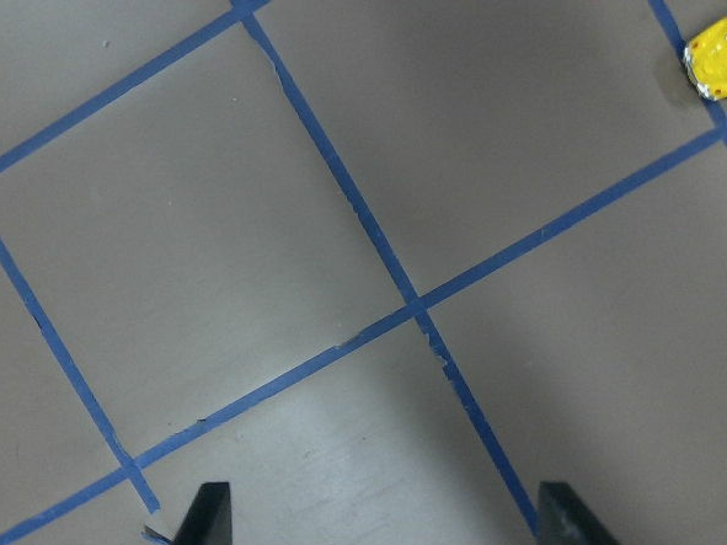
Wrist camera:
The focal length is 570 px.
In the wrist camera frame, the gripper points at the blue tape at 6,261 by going up.
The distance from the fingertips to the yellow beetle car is 39 centimetres.
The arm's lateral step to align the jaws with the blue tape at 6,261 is 25 centimetres to the left.
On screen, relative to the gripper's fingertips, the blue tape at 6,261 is higher.
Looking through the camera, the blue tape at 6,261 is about 42 centimetres away.
